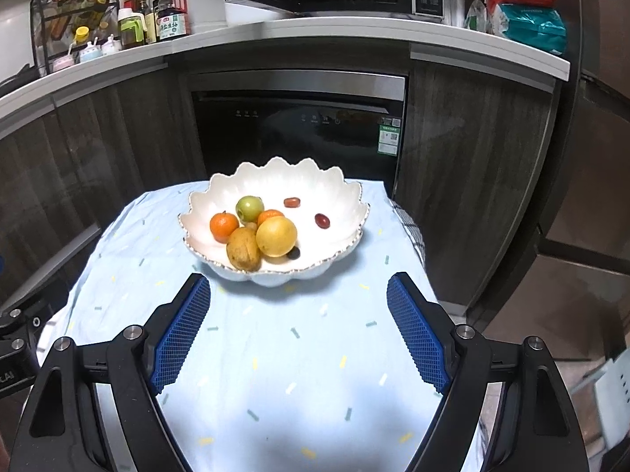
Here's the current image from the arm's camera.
is the green apple over 2 cm wide
Yes

Tell me the distance from the camera to the green apple. Tell me briefly.
About 43.5 cm.

Can the hand, opened 2.3 cm, get around the yellow round fruit?
No

Distance, the light blue cloth located at column 294, row 340 to the brownish pear located at column 243, row 250? Tell me briefly.
Best guess: 14.0 cm.

The white scalloped bowl or the brownish pear: which one is nearer the camera? Answer in a sentence.
The brownish pear is in front.

